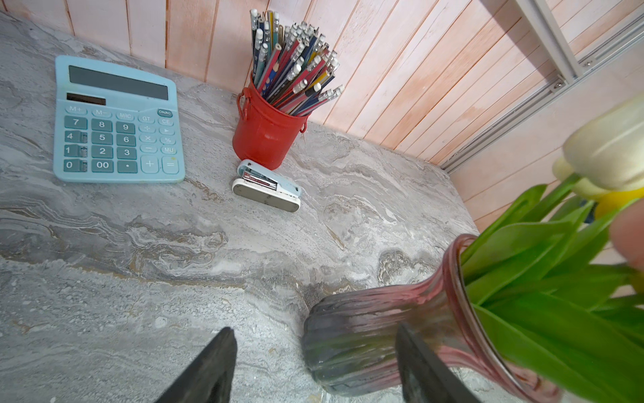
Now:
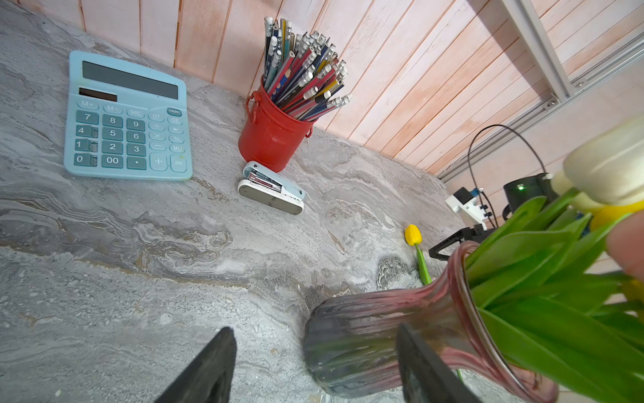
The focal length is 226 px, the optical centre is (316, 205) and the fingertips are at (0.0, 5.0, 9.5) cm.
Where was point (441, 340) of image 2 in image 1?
[438, 339]
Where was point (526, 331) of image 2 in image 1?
[523, 329]
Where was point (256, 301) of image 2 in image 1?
[253, 301]
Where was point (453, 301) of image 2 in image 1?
[448, 298]
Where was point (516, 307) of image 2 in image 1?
[513, 303]
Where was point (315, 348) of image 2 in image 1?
[314, 346]
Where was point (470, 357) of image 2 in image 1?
[467, 356]
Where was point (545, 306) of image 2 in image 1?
[545, 302]
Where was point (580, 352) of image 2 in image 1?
[582, 352]
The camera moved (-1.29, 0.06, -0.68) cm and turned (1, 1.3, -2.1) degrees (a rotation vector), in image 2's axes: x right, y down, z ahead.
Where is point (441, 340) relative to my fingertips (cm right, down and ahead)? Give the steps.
Match in image 1: (438, 339)
Lens distortion: small
With the camera's turn undone = (438, 339) rotated by (-1, -1.3, 2.1) degrees = (428, 347)
Disparity in x = 428 - 441 = -13 px
Pixels from centre = 428 - 316 = 112 px
Depth = (focal length * move right - pixels from centre * move ahead) / disparity = (226 * (-1.29) - 112 * (-0.68)) / (-13) = (-291.54 - (-76.16)) / (-13) = -215.38 / (-13) = 16.6 cm
Right of the camera ~ 9.2 cm
Down from the camera ~ 9.3 cm
From the fingertips = (right, down, depth) - fingertips = (9.2, 9.3, 16.6) - (0.0, 5.0, 9.5) = (9.2, 4.3, 7.1) cm
Would closing now pinch that exact spot? no
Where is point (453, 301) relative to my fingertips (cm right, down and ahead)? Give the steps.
Match in image 1: (448, 298)
Lens distortion: small
With the camera's turn undone = (448, 298) rotated by (-1, -1.3, 2.1) degrees = (439, 306)
Disparity in x = 439 - 453 = -14 px
Pixels from centre = 439 - 316 = 123 px
Depth = (focal length * move right - pixels from centre * move ahead) / disparity = (226 * (-1.29) - 123 * (-0.68)) / (-14) = (-291.54 - (-83.64)) / (-14) = -207.9 / (-14) = 14.8 cm
Right of the camera ~ 9.0 cm
Down from the camera ~ 5.9 cm
From the fingertips = (right, down, depth) - fingertips = (9.0, 5.9, 14.8) - (0.0, 5.0, 9.5) = (9.0, 0.9, 5.3) cm
Would closing now pinch that exact spot? no
